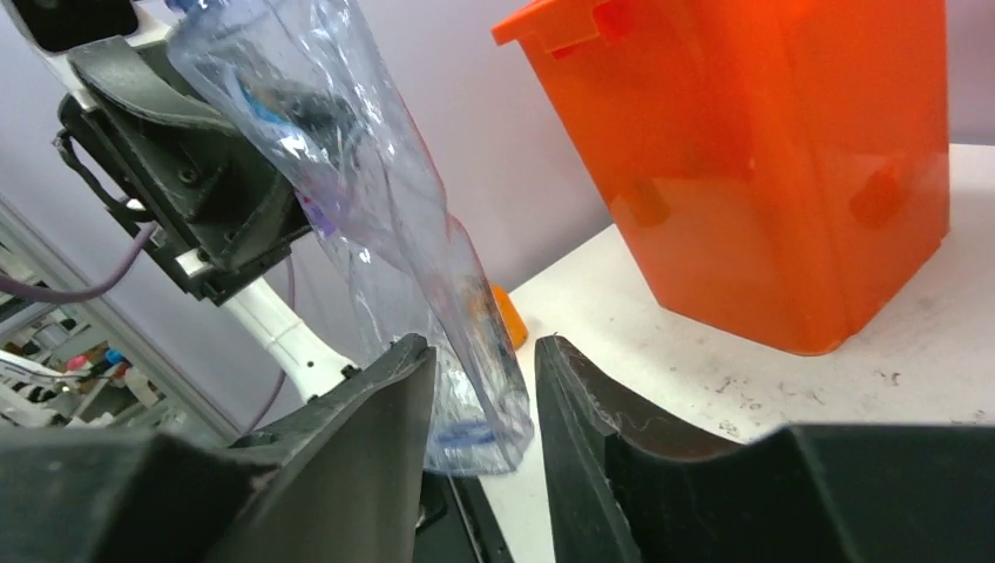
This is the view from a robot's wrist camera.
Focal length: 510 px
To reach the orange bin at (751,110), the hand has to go right.
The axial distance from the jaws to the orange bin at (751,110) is 23.4 cm.
